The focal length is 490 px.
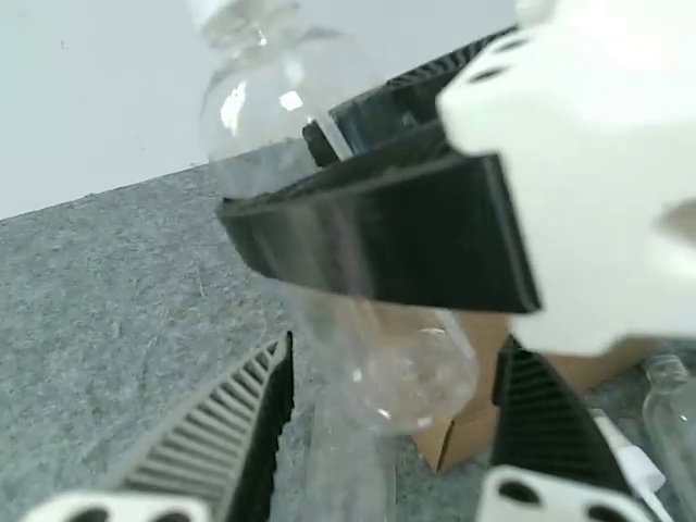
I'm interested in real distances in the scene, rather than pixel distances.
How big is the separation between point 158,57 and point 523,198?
0.41m

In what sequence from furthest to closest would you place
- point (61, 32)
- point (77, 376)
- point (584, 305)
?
point (61, 32), point (77, 376), point (584, 305)

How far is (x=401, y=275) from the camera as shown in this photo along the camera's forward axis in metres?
0.08

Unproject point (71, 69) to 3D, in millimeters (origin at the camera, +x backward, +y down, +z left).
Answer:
(-378, -151, 212)

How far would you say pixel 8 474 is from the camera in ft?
0.80

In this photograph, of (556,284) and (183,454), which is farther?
(183,454)

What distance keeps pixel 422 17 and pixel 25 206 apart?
394mm

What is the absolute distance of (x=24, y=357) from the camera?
0.965 feet

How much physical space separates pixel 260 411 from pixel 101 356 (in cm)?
23.3

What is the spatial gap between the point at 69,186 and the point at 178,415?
405 mm

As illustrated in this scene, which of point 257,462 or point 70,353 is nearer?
point 257,462

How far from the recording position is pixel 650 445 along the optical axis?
0.768ft

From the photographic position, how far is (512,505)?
0.07 meters

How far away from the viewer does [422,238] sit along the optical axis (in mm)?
71

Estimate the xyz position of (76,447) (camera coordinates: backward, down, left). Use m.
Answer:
(-0.252, 0.093, 0.138)

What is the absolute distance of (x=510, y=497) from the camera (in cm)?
7.3

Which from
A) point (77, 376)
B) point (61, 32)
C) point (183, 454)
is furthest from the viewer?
point (61, 32)

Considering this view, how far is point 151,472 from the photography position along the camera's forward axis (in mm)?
79

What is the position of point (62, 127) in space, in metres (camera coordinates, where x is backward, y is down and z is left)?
(-0.400, -0.112, 0.231)

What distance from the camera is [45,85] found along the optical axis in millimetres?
377

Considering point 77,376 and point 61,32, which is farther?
point 61,32

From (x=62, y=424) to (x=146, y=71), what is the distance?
0.917 ft

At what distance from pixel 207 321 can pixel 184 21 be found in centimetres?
24.8
